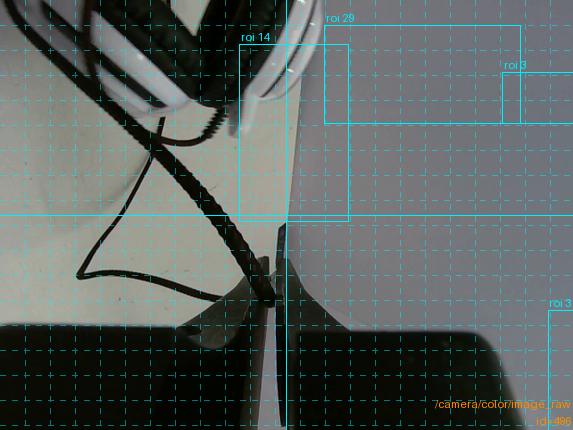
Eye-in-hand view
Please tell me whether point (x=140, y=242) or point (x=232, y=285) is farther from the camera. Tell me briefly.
Of the pair point (x=140, y=242) and point (x=232, y=285), the one farther out is point (x=232, y=285).
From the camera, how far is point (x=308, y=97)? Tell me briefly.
Point (x=308, y=97) is at a depth of 24.6 inches.
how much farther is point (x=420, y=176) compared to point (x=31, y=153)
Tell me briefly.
The extra depth of point (x=420, y=176) over point (x=31, y=153) is 11.5 inches.
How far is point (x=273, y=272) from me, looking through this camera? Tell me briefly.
The range from the camera to point (x=273, y=272) is 4.5 inches.
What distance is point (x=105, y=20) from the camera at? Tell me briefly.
Point (x=105, y=20) is at a depth of 5.9 inches.
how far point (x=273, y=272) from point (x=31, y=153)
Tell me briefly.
The 3D distance between point (x=273, y=272) and point (x=31, y=153) comes to 10.9 inches.
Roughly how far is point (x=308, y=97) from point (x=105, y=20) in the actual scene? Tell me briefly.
The actual distance between point (x=308, y=97) and point (x=105, y=20) is close to 20.0 inches.
